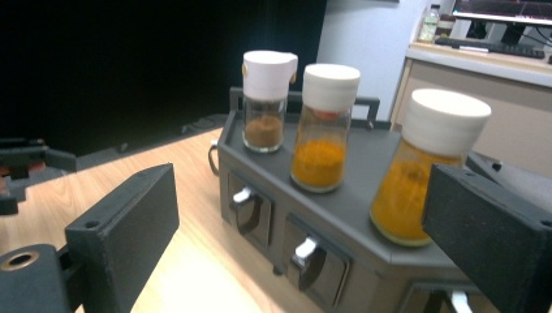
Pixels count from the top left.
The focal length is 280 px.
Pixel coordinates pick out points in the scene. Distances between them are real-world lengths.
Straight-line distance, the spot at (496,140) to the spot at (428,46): 0.53 metres.
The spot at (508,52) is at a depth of 1.24 metres.
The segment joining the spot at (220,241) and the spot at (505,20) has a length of 1.76 metres.
